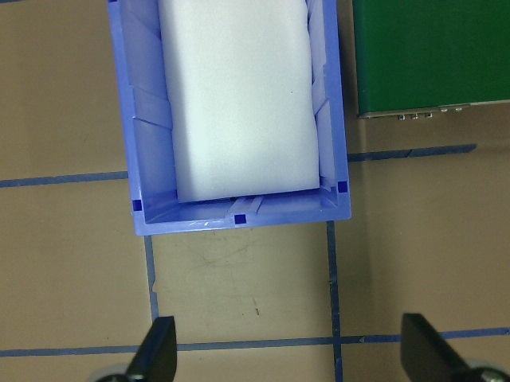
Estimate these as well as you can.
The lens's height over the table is 47 cm.
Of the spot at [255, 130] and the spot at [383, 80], the spot at [255, 130] is lower.
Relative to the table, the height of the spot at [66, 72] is 0 cm.
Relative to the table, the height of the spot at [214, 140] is 4 cm.
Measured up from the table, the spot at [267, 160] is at 4 cm.
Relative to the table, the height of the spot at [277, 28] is 3 cm.
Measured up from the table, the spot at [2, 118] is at 0 cm.
